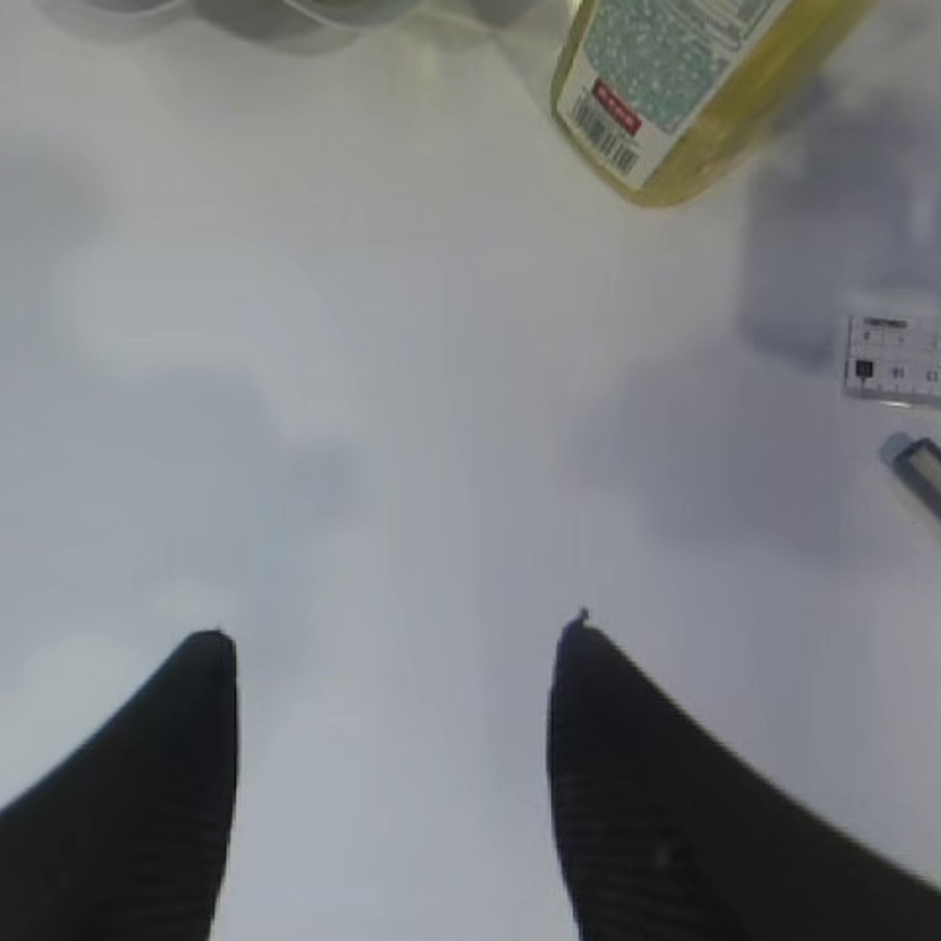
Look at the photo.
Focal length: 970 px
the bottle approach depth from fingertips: 16.4cm.
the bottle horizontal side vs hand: Right.
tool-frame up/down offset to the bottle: 6.8cm up.
